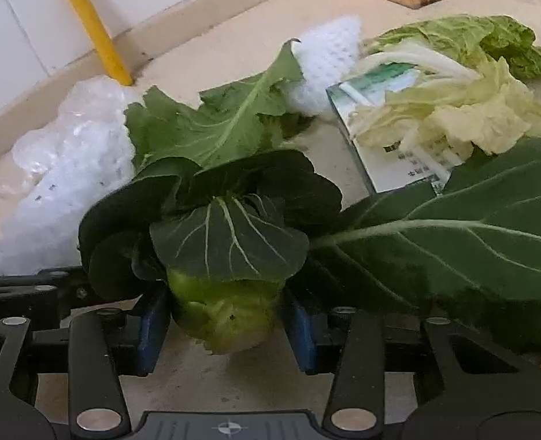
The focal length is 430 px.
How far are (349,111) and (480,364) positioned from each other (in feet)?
0.516

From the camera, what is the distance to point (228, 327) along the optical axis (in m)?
0.114

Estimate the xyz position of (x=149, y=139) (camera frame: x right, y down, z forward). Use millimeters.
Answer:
(-84, -56, 290)

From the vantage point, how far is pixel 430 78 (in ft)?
0.691

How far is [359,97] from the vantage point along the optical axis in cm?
21.5

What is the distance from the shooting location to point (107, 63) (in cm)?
39.1

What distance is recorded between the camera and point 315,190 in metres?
0.133

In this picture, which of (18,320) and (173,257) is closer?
(18,320)

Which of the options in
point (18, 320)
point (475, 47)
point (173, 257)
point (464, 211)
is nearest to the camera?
point (18, 320)

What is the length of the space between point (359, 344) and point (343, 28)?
10.11 inches

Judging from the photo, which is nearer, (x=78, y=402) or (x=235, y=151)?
(x=78, y=402)

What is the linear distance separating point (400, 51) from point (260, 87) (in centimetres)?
10.0

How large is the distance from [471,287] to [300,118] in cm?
18.8

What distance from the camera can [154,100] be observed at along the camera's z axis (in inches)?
11.73

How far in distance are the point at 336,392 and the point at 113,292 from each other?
89 mm

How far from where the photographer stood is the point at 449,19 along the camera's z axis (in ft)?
0.825

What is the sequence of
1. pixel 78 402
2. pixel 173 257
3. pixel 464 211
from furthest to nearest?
pixel 464 211 → pixel 173 257 → pixel 78 402

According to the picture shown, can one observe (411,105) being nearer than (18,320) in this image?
No

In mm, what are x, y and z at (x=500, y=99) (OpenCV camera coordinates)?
(102, -50, 164)

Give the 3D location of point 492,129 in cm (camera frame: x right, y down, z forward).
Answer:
(9.1, -3.5, 15.7)

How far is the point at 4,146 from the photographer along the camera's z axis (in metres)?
0.394

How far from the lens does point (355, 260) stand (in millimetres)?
150

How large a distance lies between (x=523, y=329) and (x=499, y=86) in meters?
0.106
